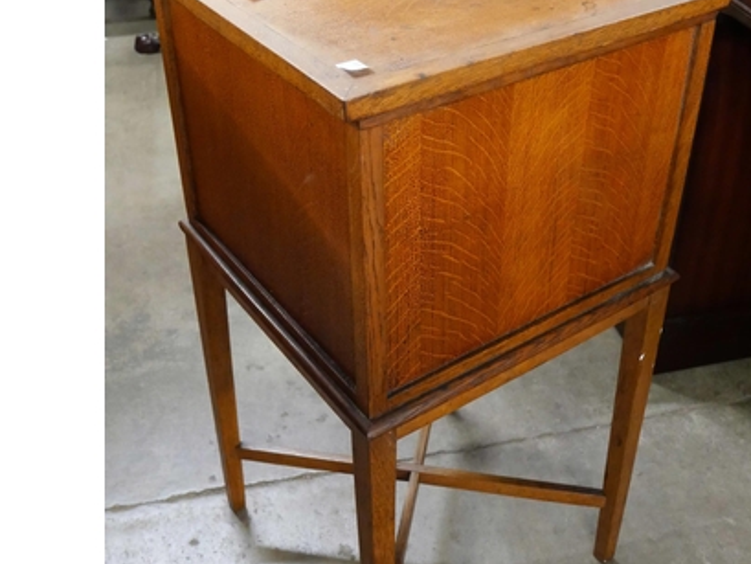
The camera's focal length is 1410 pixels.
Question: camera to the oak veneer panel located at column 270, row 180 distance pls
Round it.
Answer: 148 cm

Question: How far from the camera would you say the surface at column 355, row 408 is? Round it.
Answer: 147 cm

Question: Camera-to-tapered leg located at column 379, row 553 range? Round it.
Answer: 159 cm

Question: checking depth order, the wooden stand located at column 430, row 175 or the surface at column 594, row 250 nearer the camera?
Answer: The wooden stand located at column 430, row 175

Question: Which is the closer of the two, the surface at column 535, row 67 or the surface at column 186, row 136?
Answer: The surface at column 535, row 67

